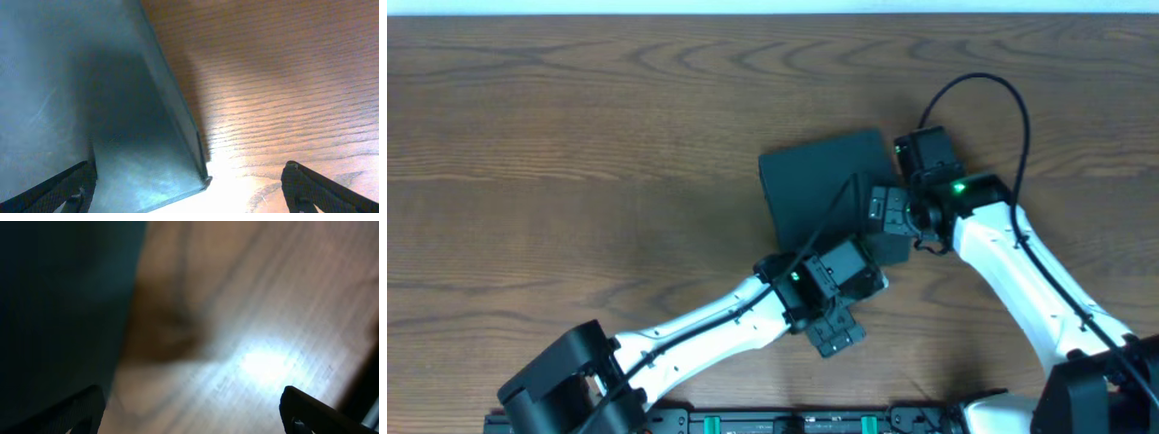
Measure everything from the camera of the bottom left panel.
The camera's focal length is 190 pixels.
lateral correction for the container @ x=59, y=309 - left
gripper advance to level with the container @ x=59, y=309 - 6.5 cm
